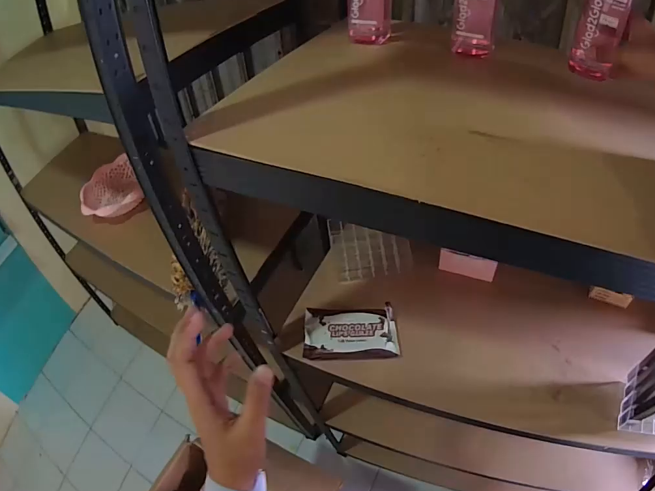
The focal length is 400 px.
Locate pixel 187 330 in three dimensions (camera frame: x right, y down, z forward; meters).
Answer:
(-0.115, 0.067, 0.303)

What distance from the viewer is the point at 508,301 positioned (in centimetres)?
66.1

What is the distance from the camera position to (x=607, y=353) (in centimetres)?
56.0

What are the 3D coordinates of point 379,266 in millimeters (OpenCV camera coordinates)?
(99, 41, 759)

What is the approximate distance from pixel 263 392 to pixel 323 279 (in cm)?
47.2

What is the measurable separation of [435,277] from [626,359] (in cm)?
39.5

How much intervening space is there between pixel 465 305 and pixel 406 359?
149 millimetres

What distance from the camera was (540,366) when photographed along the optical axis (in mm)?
571

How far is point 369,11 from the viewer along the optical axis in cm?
47.9

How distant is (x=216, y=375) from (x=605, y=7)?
55.5 cm

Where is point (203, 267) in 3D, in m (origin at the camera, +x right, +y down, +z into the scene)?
(-0.203, 0.036, 0.628)

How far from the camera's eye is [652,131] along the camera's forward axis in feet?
1.024

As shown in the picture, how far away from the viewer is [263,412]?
291mm

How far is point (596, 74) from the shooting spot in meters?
0.356

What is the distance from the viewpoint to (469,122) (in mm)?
349

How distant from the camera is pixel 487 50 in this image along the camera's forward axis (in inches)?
17.39
